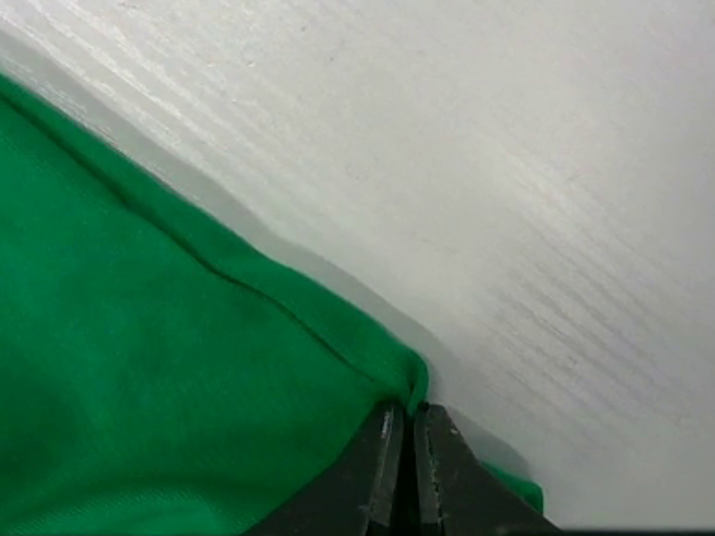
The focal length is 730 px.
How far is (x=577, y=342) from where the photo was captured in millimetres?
147

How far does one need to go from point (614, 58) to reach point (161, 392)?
0.359 ft

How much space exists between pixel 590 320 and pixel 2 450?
123 millimetres

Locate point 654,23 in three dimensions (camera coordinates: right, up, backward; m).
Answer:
(0.056, 0.046, -0.136)

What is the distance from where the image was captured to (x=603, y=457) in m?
0.151

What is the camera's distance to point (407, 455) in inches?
5.25

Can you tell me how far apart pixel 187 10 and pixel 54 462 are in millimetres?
93

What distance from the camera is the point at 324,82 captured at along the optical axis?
0.459ft

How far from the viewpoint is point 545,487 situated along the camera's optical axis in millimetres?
153

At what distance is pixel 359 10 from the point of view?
0.137 m

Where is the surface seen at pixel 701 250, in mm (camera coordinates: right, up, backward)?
(69, 4, -143)

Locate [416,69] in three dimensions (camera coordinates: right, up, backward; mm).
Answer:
(11, 37, -139)

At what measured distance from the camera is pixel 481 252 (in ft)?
0.474

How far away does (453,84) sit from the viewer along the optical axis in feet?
0.456

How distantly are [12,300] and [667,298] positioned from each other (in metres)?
0.130

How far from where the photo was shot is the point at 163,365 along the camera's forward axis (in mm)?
146

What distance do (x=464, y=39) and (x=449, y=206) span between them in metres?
0.031

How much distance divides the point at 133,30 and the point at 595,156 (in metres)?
0.090
